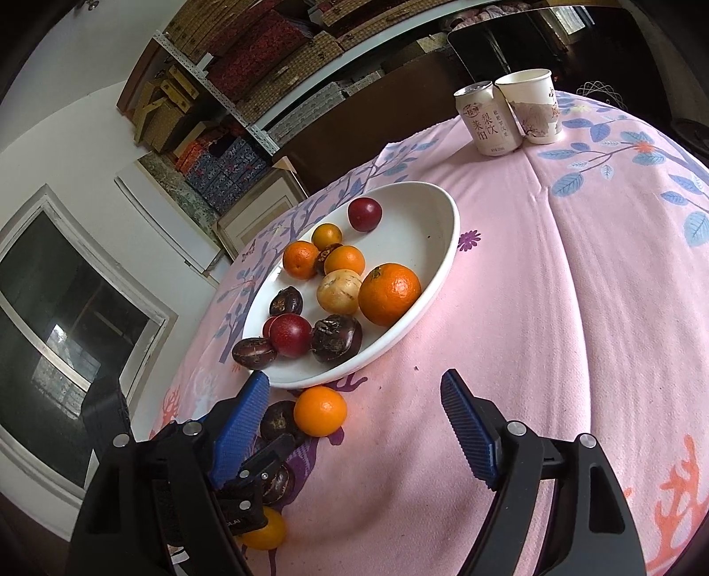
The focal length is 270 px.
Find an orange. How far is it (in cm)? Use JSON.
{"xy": [390, 289], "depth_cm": 17.6}
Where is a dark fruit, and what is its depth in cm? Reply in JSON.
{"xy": [336, 335], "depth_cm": 19.4}
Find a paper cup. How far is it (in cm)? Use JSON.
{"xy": [540, 114], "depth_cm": 19.4}
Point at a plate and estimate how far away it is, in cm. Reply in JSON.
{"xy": [417, 232], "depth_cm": 26.0}
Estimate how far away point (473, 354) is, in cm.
15.6
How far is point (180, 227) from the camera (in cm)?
128.5
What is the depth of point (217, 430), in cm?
7.1
